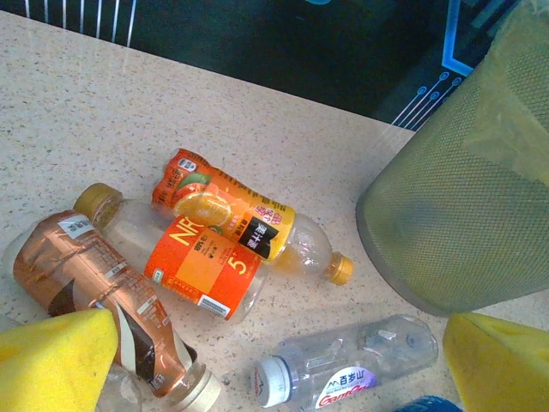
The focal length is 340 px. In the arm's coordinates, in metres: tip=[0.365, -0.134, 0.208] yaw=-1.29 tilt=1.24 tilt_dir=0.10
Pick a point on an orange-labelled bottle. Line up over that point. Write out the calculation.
Orange-labelled bottle: at (209, 266)
Going straight down, the gripper lands: below the image
Offset right in the image ≈ 0.011 m
Offset up in the image ≈ 0.095 m
Image right, in the arm's axes = (cos(yaw), sin(yaw)) = (cos(-1.29), sin(-1.29)) = (0.277, -0.961)
Image up, in the arm's axes = (-sin(yaw), cos(yaw)) = (0.961, 0.277)
Move = offset right * image right + offset up * image up = 0.011 * (0.277, -0.961) + 0.095 * (0.961, 0.277) = (0.094, 0.016) m
Target = tip + move = (0.365, -0.134) + (0.094, 0.016) = (0.459, -0.118) m
Length of the move = sqrt(0.094^2 + 0.016^2) = 0.095 m
Lined up already (within 0.02 m)? 0.095 >= 0.02, so no
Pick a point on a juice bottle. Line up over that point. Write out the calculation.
Juice bottle: at (249, 223)
Going straight down, the gripper lands: below the image
Offset right in the image ≈ 0.041 m
Offset up in the image ≈ 0.149 m
Image right, in the arm's axes = (cos(yaw), sin(yaw)) = (cos(-1.29), sin(-1.29)) = (0.277, -0.961)
Image up, in the arm's axes = (-sin(yaw), cos(yaw)) = (0.961, 0.277)
Move = offset right * image right + offset up * image up = 0.041 * (0.277, -0.961) + 0.149 * (0.961, 0.277) = (0.155, 0.002) m
Target = tip + move = (0.365, -0.134) + (0.155, 0.002) = (0.520, -0.132) m
Length of the move = sqrt(0.155^2 + 0.002^2) = 0.155 m
Lined up already (within 0.02 m)? 0.155 >= 0.02, so no
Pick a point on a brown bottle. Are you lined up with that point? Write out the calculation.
Brown bottle: at (103, 301)
Going straight down, the gripper lands: below the image
Offset right in the image ≈ -0.051 m
Offset up in the image ≈ 0.054 m
Image right, in the arm's axes = (cos(yaw), sin(yaw)) = (cos(-1.29), sin(-1.29)) = (0.277, -0.961)
Image up, in the arm's axes = (-sin(yaw), cos(yaw)) = (0.961, 0.277)
Move = offset right * image right + offset up * image up = -0.051 * (0.277, -0.961) + 0.054 * (0.961, 0.277) = (0.038, 0.064) m
Target = tip + move = (0.365, -0.134) + (0.038, 0.064) = (0.403, -0.070) m
Length of the move = sqrt(0.038^2 + 0.064^2) = 0.074 m
Lined up (within 0.02 m)? 0.074 >= 0.02, so no
